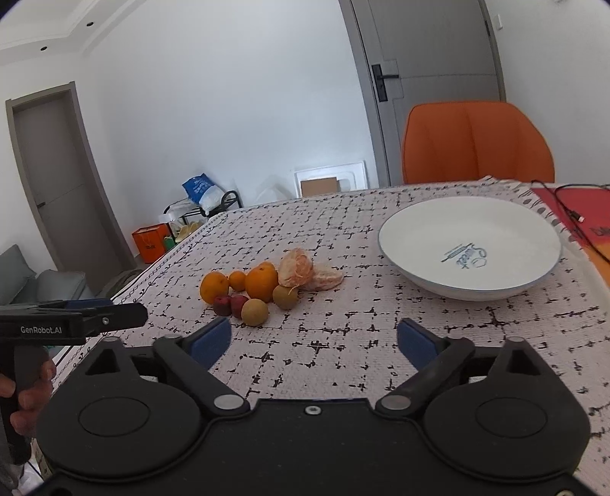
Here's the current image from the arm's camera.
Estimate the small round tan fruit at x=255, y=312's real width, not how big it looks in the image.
0.027 meters
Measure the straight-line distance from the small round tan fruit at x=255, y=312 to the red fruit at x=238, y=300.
0.030 meters
